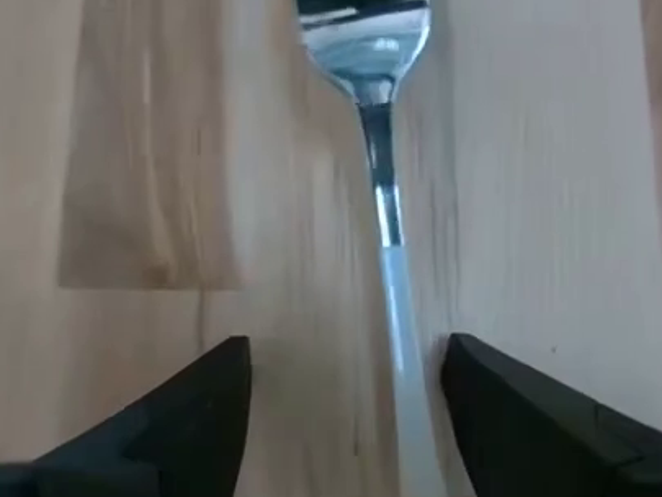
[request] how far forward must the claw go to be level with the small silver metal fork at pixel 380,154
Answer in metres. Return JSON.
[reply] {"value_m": 0.014}
